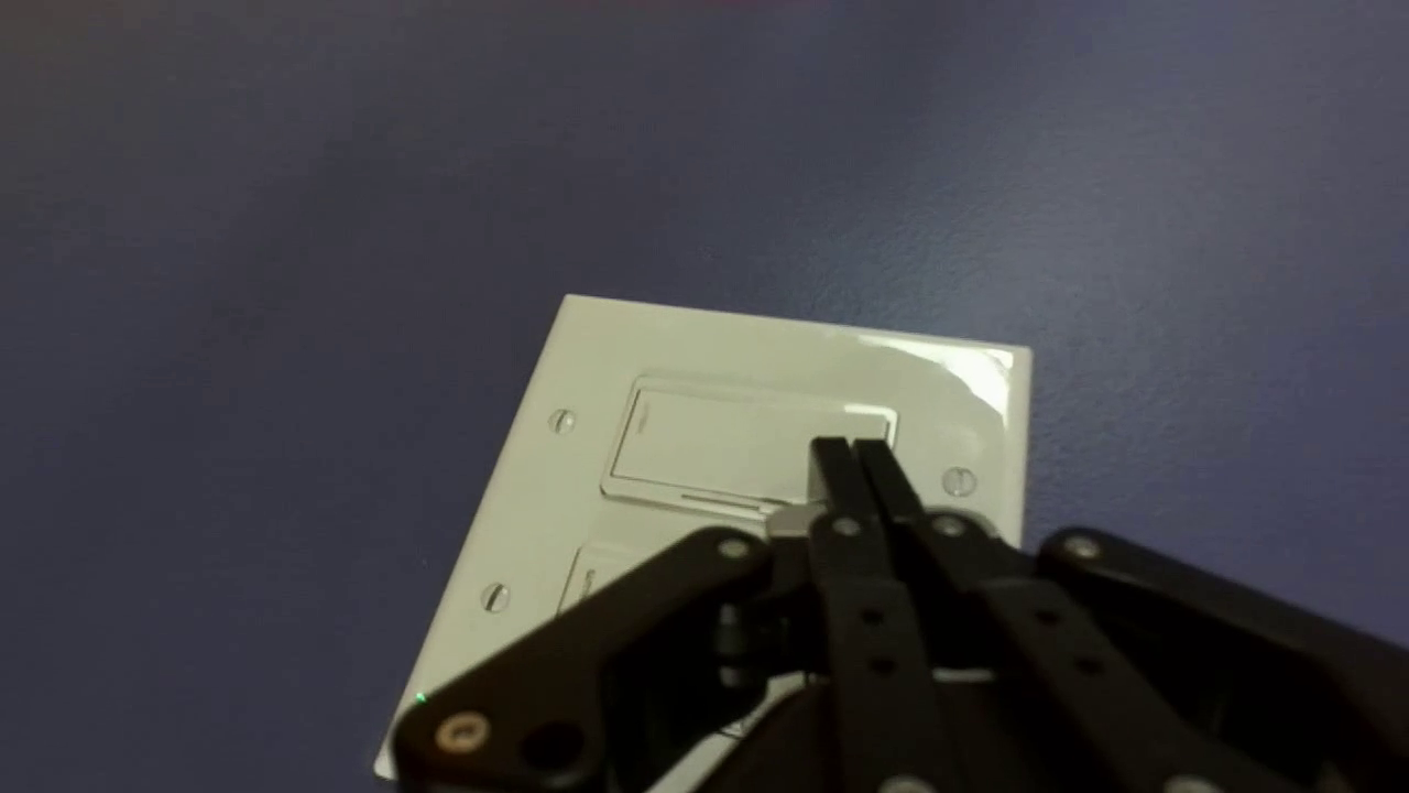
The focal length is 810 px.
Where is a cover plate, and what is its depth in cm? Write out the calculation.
Location: (533, 519)
Edges: (478, 508), (1030, 354)
Span in the image = √((1030 - 478)² + (508 - 354)²) = 573 px
Real span ≈ 13.8 cm
Depth = focal length · real span / span in the image = 810 · 13.8 / 573 = 19.5 cm
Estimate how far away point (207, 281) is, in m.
0.258
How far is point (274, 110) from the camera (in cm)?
30.3
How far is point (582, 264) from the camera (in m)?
0.235
